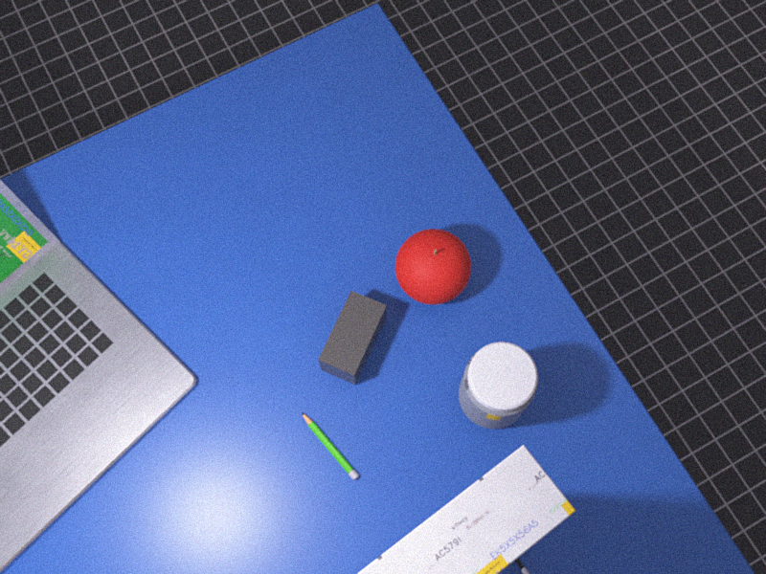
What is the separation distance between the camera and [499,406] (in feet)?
2.58

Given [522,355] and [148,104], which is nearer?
[522,355]

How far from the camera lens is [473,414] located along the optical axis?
0.84 m

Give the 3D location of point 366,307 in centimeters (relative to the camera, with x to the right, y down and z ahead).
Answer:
(-1.7, 2.0, 87.1)

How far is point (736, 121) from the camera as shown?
5.829ft

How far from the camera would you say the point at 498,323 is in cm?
91.1

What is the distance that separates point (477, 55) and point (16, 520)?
1.34 metres

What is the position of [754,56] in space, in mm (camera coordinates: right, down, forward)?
(774, -480, 1826)

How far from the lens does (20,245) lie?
0.90 meters

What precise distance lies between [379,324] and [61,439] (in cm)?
33.3

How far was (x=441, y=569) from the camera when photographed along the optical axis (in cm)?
56.2

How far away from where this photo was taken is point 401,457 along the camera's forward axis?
0.87m

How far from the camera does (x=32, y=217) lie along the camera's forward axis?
89.6 centimetres

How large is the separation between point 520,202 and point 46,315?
104.2 cm

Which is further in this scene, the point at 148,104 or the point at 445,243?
the point at 148,104

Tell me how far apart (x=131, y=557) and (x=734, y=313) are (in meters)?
1.23

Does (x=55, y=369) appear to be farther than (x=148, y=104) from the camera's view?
No
